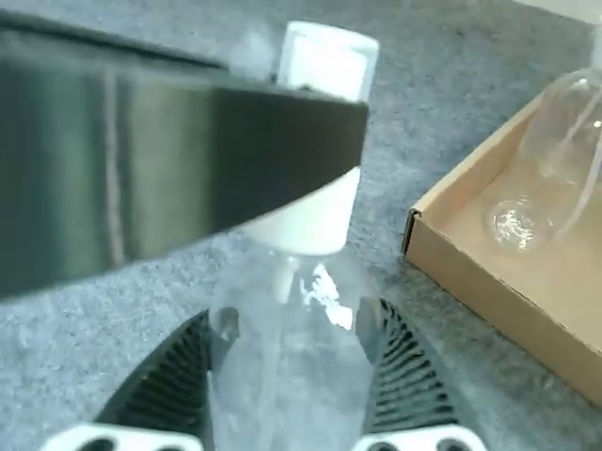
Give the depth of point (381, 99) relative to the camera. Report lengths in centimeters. Roughly 32.8 centimeters.
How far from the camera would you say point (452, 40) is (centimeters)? The camera is 37.3 centimeters from point (452, 40).
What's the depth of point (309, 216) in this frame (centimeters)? Around 9.6 centimeters.
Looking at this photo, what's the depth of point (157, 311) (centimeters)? 22.4 centimeters.
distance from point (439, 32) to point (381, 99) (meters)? It's about 0.111 meters.
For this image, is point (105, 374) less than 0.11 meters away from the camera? nope
